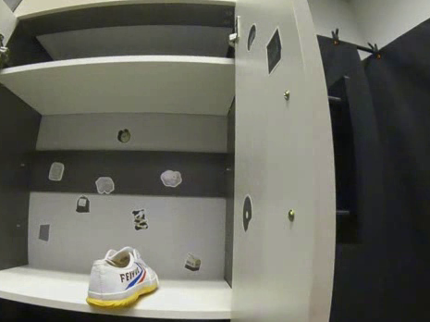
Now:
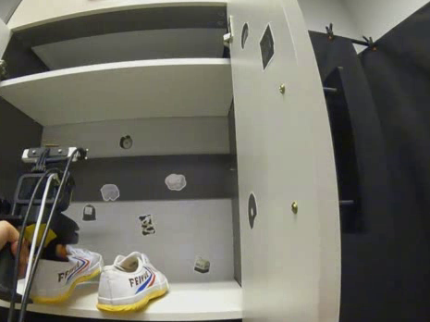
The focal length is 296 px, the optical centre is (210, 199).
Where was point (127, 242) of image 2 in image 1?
[119, 237]
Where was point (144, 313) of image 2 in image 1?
[133, 309]
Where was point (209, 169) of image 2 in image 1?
[205, 168]
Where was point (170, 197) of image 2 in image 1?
[164, 193]
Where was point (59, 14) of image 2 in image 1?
[67, 4]
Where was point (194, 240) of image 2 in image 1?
[186, 237]
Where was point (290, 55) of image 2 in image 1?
[298, 61]
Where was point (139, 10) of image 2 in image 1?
[147, 5]
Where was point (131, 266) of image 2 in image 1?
[123, 261]
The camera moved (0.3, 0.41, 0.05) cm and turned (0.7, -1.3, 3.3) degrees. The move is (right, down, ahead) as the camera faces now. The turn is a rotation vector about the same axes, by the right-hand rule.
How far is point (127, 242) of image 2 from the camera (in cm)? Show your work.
In image 1: (119, 237)
Lens distortion: too large to triangulate
Depth by eye ≈ 67.6 cm
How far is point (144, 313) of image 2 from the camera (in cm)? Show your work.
In image 1: (133, 309)
Lens distortion: too large to triangulate
Depth by eye ≈ 40.6 cm
